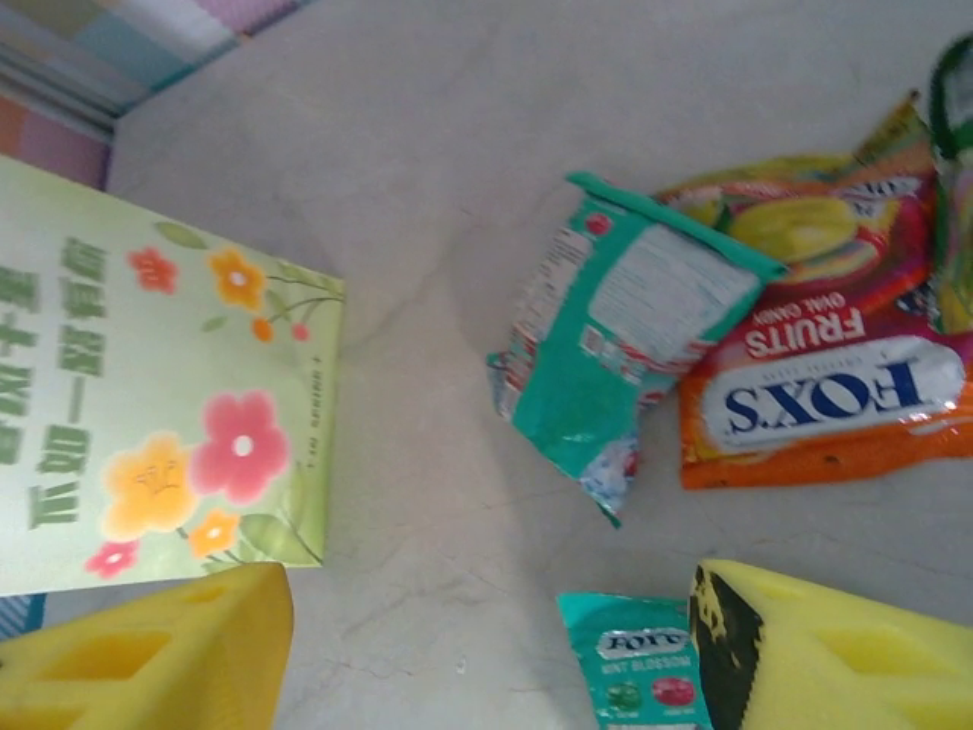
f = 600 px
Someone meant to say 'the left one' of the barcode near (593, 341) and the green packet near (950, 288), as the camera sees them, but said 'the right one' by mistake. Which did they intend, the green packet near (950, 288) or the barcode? the barcode
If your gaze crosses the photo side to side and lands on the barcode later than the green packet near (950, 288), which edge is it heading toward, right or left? left
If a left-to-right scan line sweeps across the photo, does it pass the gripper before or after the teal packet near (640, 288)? before
